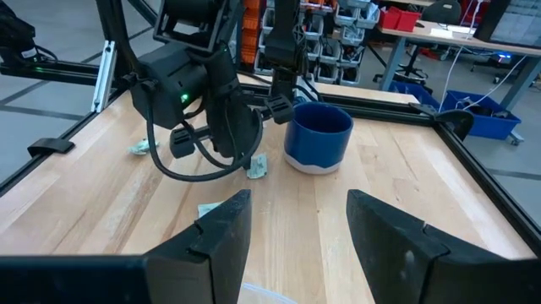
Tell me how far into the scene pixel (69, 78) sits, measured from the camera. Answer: Around 63.3 cm.
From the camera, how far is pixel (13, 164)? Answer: Around 168.2 cm.
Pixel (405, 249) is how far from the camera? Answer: Around 6.7 cm.
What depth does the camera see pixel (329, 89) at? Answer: Around 73.4 cm.
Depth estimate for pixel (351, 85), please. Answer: Around 225.2 cm.
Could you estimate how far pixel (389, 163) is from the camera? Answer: Around 49.9 cm.
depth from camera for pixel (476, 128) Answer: Around 233.2 cm.
